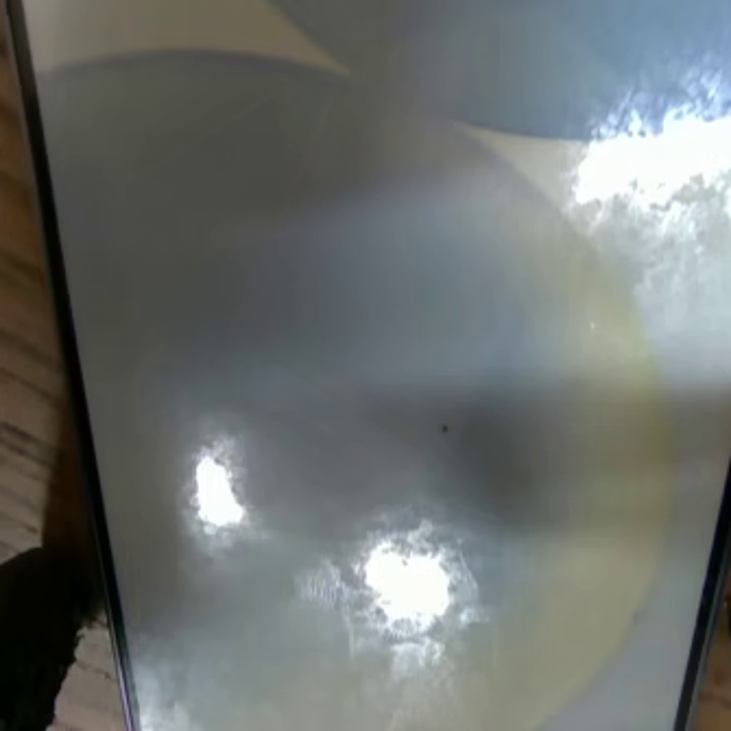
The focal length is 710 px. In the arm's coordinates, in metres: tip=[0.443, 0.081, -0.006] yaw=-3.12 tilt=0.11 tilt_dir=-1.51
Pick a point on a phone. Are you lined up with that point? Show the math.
Phone: at (409, 655)
Going straight down, the gripper lands at: (414, 589)
Offset right in the image ≈ 0.000 m
Offset up in the image ≈ -0.008 m
Image right, in the arm's axes = (cos(yaw), sin(yaw)) = (cos(-3.12), sin(-3.12)) = (-1.000, -0.022)
Image up, in the arm's axes = (-sin(yaw), cos(yaw)) = (0.022, -1.000)
Move = offset right × image right + offset up × image up = 0.000 × (-1.000, -0.022) + (-0.008) × (0.022, -1.000) = (0.000, 0.008) m
Target = tip + move = (0.443, 0.081) + (0.000, 0.008) = (0.443, 0.089) m
Length of the move = √(0.000² + 0.008²) = 0.008 m
Lined up (within 0.02 m)? 0.008 < 0.02, so yes
